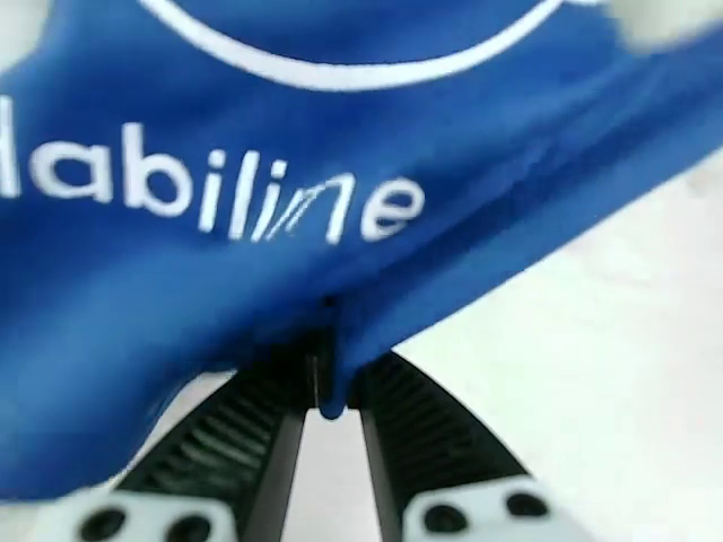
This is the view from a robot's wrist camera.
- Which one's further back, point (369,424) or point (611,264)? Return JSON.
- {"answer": "point (611,264)"}
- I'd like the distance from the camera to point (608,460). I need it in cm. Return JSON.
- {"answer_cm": 18.4}
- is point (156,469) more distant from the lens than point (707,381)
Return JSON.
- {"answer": false}
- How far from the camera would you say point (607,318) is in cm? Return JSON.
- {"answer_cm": 15.5}
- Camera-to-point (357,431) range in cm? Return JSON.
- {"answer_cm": 17.2}
